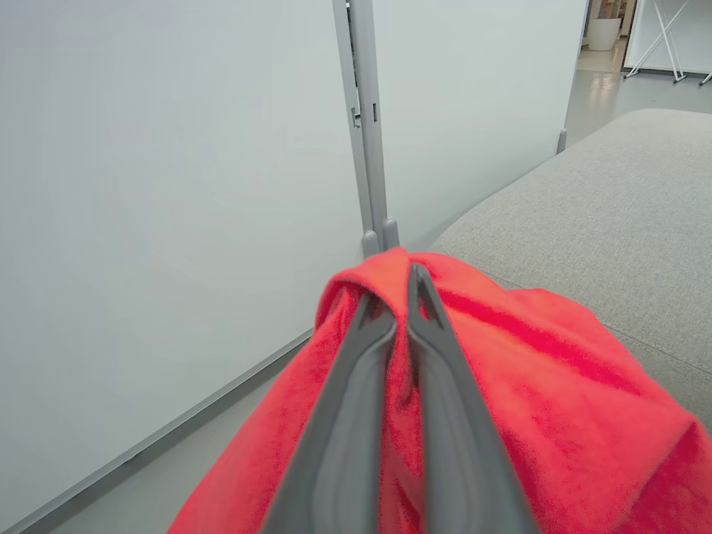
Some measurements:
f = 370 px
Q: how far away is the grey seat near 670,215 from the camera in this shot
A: Roughly 50cm.
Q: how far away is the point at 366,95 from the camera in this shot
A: Roughly 69cm.
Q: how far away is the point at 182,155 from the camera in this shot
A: Roughly 52cm.
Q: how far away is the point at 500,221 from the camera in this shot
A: Roughly 57cm.
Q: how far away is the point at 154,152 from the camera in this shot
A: Roughly 50cm.
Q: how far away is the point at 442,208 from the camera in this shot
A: Roughly 98cm.
